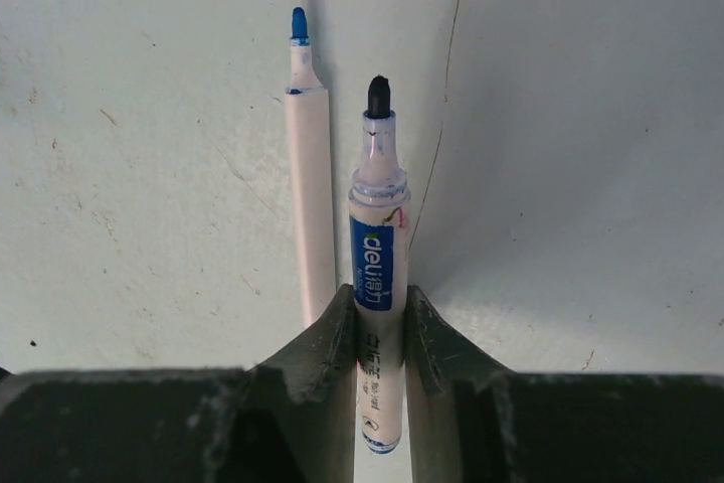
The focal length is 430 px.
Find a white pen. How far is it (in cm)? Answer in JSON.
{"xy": [378, 195], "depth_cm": 10.0}
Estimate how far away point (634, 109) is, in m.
0.10
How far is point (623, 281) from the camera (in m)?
0.12
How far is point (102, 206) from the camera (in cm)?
18.3
